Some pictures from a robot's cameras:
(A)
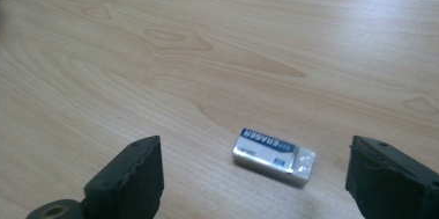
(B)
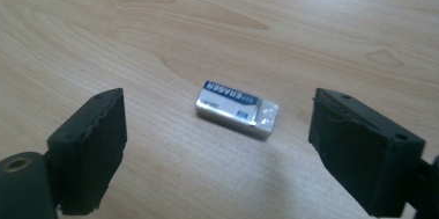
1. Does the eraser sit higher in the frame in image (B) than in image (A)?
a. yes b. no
a.
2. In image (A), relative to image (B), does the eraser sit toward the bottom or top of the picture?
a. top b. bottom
b.
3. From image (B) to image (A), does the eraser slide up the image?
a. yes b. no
b.
